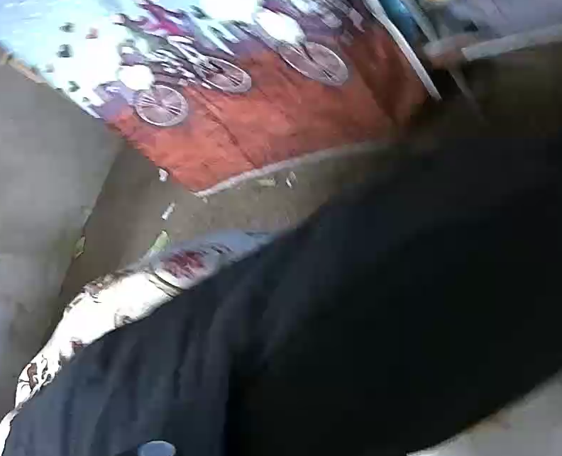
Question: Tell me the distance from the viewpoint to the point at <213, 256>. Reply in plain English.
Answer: 0.337 m.

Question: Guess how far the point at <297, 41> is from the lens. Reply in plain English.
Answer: Close to 0.613 m.

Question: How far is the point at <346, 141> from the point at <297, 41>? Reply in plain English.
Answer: That's roughly 0.247 m.

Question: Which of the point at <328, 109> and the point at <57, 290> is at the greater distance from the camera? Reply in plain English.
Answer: It's the point at <57, 290>.

